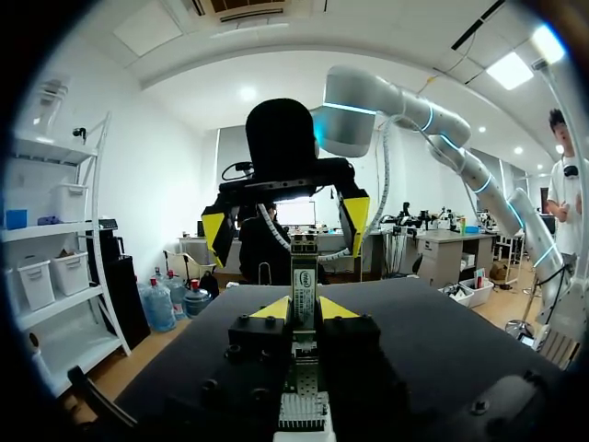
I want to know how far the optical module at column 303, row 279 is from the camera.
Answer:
0.3 feet
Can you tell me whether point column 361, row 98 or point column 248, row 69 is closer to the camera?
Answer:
point column 361, row 98
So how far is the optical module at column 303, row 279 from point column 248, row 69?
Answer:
7.4 feet
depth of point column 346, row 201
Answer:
0.4 feet
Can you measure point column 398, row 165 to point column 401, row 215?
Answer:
3.5 feet
